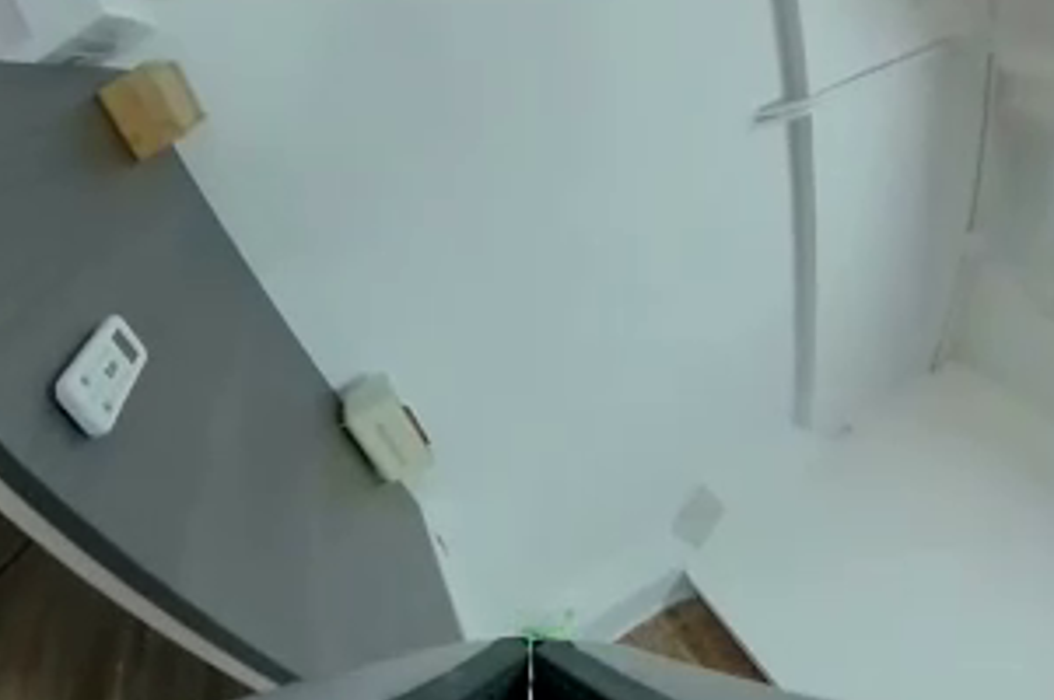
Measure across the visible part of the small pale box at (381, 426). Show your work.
Actual span ≈ 25.6 cm
Opposite edges: (347, 383), (421, 476)
Span in the image = sqrt((421 - 347)^2 + (476 - 383)^2) = 119 px
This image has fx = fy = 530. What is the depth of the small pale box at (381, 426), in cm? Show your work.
Depth = focal length * actual span / span in the image = 530 * 25.6 / 119 = 114.0 cm
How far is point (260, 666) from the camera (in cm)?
39.2
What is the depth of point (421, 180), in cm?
98.7
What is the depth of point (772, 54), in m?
1.106
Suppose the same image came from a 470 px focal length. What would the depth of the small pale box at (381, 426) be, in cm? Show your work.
Depth = focal length * actual span / span in the image = 470 * 25.6 / 119 = 101.1 cm
